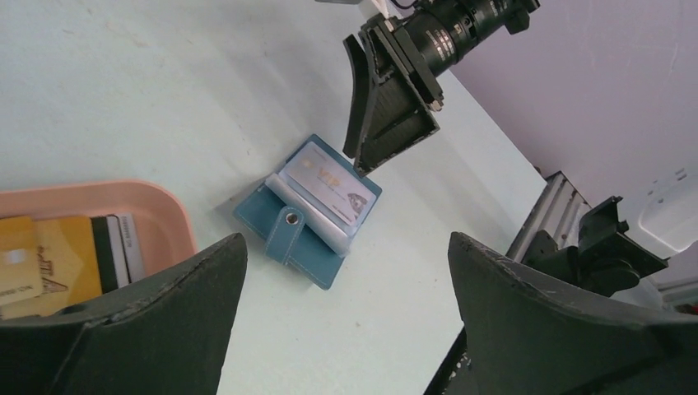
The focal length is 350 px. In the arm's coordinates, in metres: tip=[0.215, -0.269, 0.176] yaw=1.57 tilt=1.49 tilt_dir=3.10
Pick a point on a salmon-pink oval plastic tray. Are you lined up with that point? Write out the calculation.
Salmon-pink oval plastic tray: pixel (134, 197)
Where the gripper would land, going straight down: (241, 330)
Error right in the picture ≈ -0.098 m
Error up in the picture ≈ 0.076 m
Picture right, in the arm's axes = (cos(yaw), sin(yaw)) = (cos(1.57), sin(1.57)) = (0.001, 1.000)
Picture up, in the arm's axes = (-sin(yaw), cos(yaw)) = (-1.000, 0.001)
Move = error right × picture right + error up × picture up = -0.098 × (0.001, 1.000) + 0.076 × (-1.000, 0.001) = (-0.076, -0.098) m
New position = tip + move = (0.215, -0.269) + (-0.076, -0.098) = (0.139, -0.367) m
Distance to move = √((-0.076)² + (-0.098)²) = 0.124 m
Lined up (within 0.02 m)? 0.124 ≥ 0.02, so no
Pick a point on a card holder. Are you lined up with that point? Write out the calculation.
Card holder: pixel (294, 246)
Where the gripper would land, going straight down: (241, 330)
Error right in the picture ≈ 0.026 m
Error up in the picture ≈ 0.066 m
Picture right, in the arm's axes = (cos(yaw), sin(yaw)) = (cos(1.57), sin(1.57)) = (0.001, 1.000)
Picture up, in the arm's axes = (-sin(yaw), cos(yaw)) = (-1.000, 0.001)
Move = error right × picture right + error up × picture up = 0.026 × (0.001, 1.000) + 0.066 × (-1.000, 0.001) = (-0.066, 0.026) m
New position = tip + move = (0.215, -0.269) + (-0.066, 0.026) = (0.149, -0.243) m
Distance to move = √((-0.066)² + 0.026²) = 0.071 m
Lined up (within 0.02 m)? 0.071 ≥ 0.02, so no
